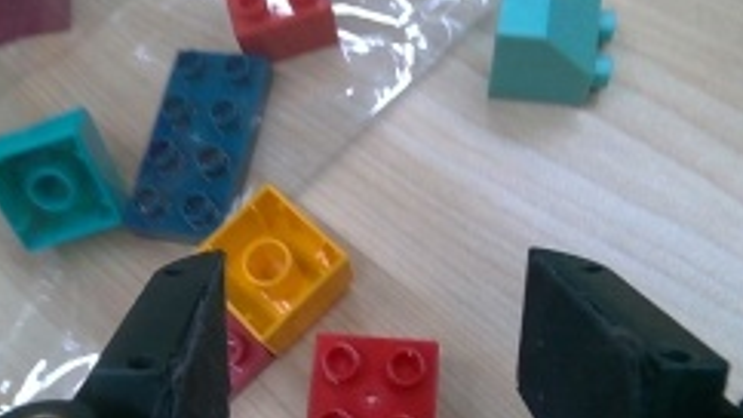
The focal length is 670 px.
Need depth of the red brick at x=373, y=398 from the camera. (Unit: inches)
Approx. 6.5 inches.
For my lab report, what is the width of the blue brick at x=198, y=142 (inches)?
Approx. 1.3 inches.
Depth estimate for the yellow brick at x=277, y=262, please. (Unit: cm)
Approx. 18.2 centimeters.
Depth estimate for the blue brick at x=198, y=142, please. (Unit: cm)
Approx. 20.5 centimeters.
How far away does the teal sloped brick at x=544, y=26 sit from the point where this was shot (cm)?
Approx. 17.7 centimeters.
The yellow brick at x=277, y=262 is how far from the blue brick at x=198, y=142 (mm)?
Approx. 50 millimeters.
